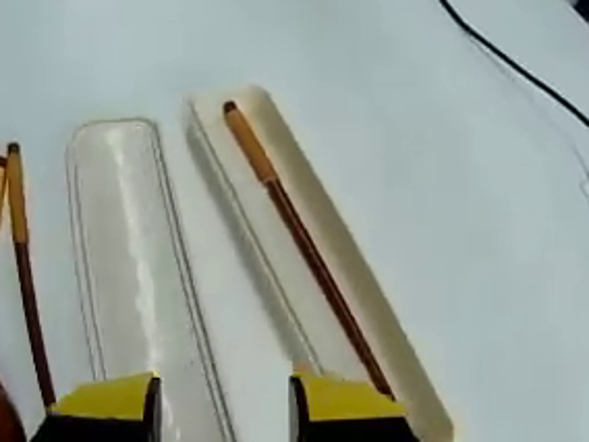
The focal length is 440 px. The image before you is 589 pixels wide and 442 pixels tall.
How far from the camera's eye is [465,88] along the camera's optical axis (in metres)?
0.402

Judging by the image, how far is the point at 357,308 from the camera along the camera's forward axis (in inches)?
9.08

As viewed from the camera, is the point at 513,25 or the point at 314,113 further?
the point at 513,25

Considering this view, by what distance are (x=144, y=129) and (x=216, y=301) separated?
115 millimetres

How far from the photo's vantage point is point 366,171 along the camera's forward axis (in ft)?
0.969

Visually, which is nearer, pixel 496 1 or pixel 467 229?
pixel 467 229

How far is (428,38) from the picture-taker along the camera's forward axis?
1.409ft

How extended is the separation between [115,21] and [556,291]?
410 millimetres

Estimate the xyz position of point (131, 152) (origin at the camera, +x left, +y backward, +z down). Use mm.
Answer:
(94, -240, -39)

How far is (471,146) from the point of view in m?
0.356

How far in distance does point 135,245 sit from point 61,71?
0.140m

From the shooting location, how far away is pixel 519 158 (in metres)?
0.376

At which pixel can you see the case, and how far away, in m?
(349, 258), 0.237 m

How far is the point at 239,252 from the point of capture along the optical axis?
9.18 inches

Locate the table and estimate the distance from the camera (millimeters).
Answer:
[442, 71], 402 millimeters

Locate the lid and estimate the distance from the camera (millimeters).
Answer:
(152, 320), 199 millimeters

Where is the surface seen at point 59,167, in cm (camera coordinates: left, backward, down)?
(13.1, -21.9, -2.9)

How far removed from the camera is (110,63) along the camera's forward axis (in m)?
0.269

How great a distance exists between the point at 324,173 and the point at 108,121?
0.459ft

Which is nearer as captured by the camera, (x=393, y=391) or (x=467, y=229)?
(x=393, y=391)
